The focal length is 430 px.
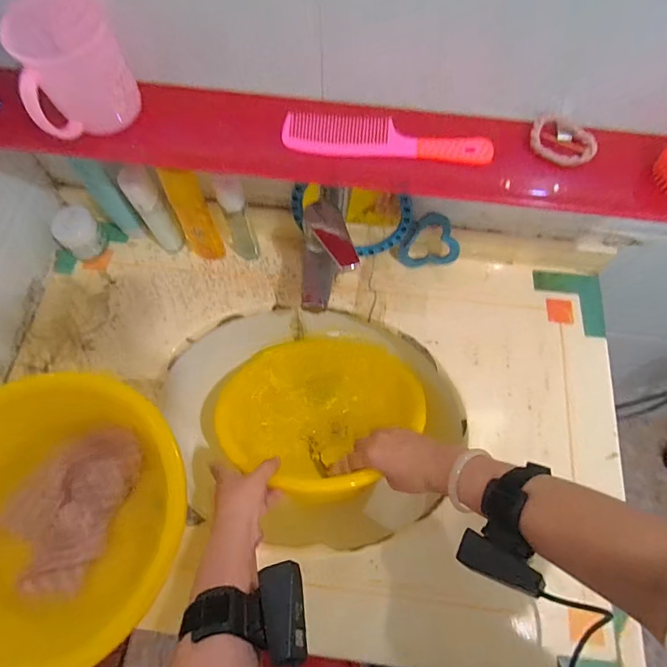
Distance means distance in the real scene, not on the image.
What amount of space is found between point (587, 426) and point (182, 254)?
0.608 meters

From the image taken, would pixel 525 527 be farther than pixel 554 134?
No

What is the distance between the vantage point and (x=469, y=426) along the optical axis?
0.554 metres

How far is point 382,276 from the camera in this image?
2.062ft

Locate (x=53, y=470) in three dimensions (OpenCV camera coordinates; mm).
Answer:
(-325, 159, 500)

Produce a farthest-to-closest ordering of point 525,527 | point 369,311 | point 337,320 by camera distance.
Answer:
point 337,320 → point 369,311 → point 525,527

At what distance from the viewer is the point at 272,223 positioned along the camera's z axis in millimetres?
635

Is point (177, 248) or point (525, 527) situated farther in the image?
point (177, 248)

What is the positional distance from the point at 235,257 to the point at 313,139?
26.9 centimetres

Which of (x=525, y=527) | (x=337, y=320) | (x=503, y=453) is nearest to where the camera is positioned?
(x=525, y=527)

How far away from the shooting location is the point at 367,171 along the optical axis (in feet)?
1.406

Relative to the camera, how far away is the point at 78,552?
47.2cm

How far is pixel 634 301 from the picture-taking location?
898 millimetres

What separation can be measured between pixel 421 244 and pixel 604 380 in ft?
1.012

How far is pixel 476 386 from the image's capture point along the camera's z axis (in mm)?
572

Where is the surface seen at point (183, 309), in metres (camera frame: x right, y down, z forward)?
(-0.211, -0.033, 0.605)

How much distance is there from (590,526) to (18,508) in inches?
22.27

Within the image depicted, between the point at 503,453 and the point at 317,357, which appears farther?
the point at 317,357

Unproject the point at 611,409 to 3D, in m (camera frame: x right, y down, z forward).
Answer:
(0.363, 0.099, 0.563)

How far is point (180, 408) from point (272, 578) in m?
0.370

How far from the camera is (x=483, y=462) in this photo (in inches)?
16.52

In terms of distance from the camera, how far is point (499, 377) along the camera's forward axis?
0.578m

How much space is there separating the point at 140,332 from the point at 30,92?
309 millimetres
